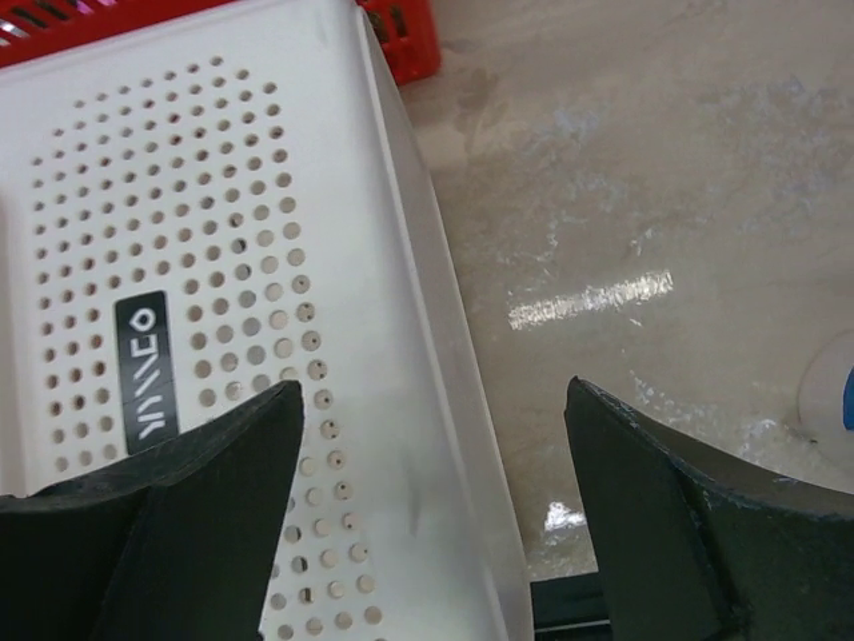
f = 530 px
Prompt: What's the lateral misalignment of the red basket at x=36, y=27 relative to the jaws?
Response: 23.7 cm to the left

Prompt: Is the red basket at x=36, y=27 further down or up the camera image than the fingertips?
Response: up

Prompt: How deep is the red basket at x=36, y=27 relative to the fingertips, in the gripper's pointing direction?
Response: roughly 25.2 cm

